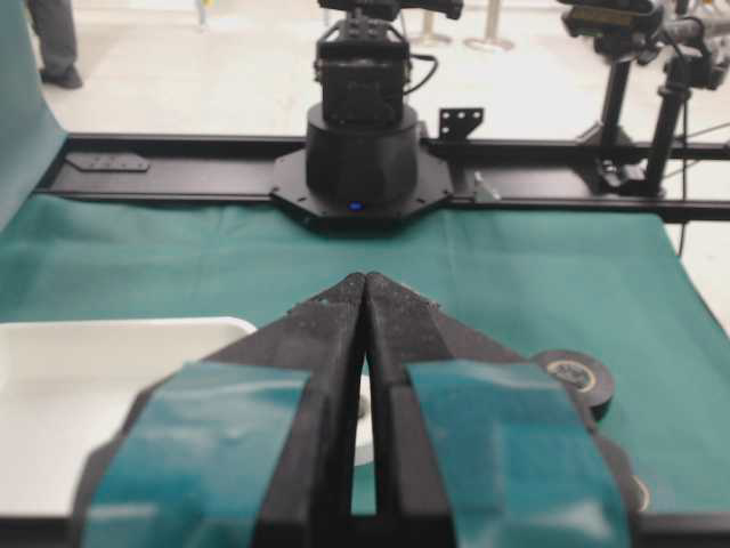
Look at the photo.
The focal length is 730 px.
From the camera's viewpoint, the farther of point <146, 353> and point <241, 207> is point <241, 207>.
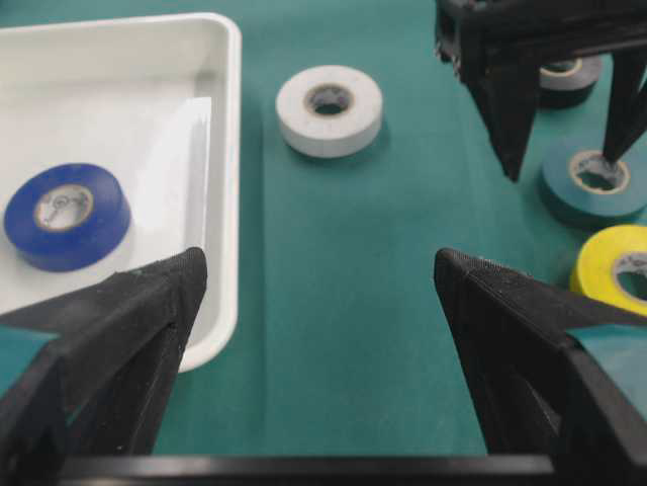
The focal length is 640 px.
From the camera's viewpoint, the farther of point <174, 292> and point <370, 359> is point <370, 359>.
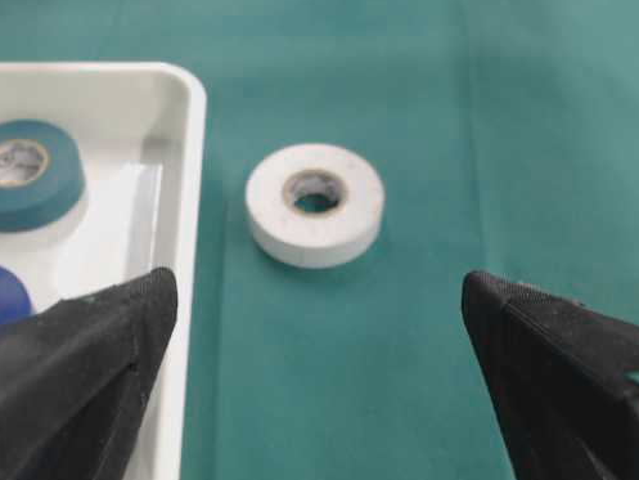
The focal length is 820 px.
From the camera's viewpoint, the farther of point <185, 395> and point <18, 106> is point <18, 106>.
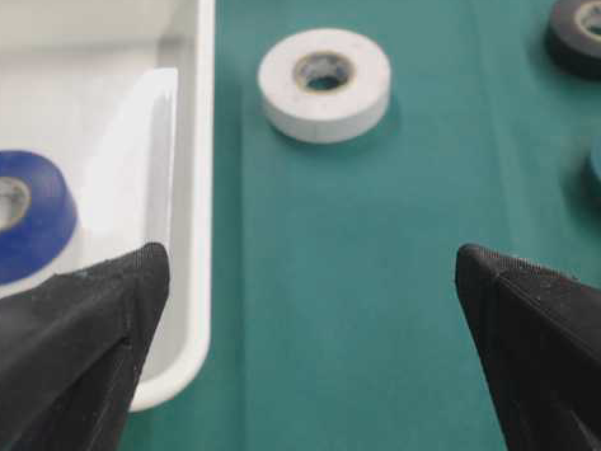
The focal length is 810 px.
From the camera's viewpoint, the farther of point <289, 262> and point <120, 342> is point <289, 262>.
